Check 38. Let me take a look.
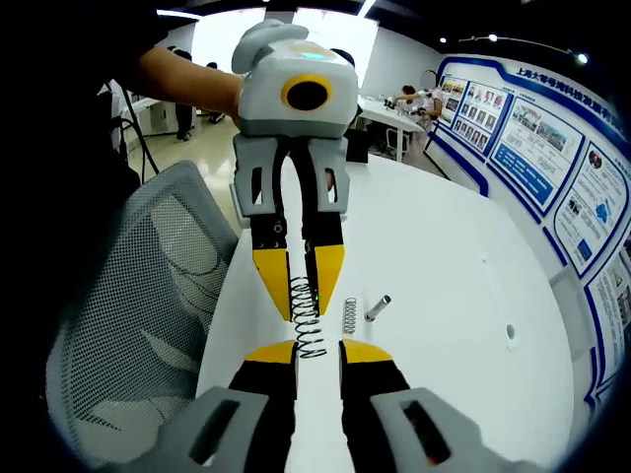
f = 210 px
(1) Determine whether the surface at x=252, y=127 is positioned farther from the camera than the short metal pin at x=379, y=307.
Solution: No.
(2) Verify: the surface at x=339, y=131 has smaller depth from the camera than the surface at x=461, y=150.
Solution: Yes.
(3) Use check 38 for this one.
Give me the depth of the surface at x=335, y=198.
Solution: 14.0 centimeters.
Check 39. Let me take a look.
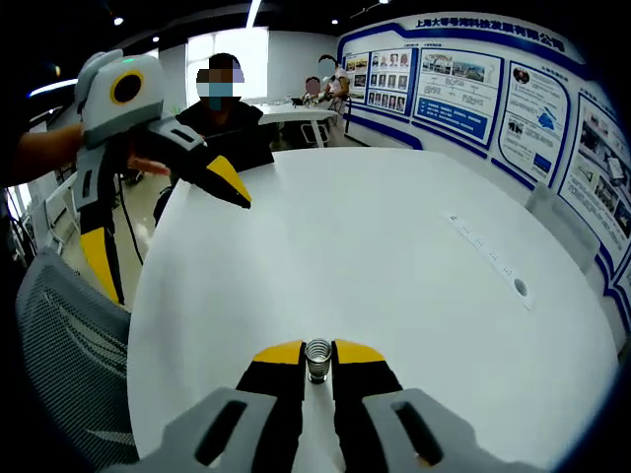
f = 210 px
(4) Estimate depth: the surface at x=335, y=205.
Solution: Its depth is about 38.4 centimeters.
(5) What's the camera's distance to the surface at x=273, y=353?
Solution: 8.4 centimeters, roughly.
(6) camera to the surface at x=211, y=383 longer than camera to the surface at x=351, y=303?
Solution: No.
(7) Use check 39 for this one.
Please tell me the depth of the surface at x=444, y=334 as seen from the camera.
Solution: 19.3 centimeters.
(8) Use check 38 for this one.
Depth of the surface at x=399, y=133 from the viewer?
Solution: That's 184.3 centimeters.
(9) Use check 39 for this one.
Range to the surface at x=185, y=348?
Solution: I'd estimate 16.7 centimeters.
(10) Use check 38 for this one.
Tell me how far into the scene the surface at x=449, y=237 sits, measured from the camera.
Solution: 46.9 centimeters from the camera.
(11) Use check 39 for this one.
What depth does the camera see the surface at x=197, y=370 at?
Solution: Maybe 15.2 centimeters.
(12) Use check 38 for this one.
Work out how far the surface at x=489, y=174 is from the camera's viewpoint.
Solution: Depth: 194.6 centimeters.
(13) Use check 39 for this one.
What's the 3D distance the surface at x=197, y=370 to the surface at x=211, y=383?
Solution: Close to 2.1 centimeters.
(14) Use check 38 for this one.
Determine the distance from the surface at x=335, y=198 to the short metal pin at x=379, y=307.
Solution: 17.6 centimeters or so.
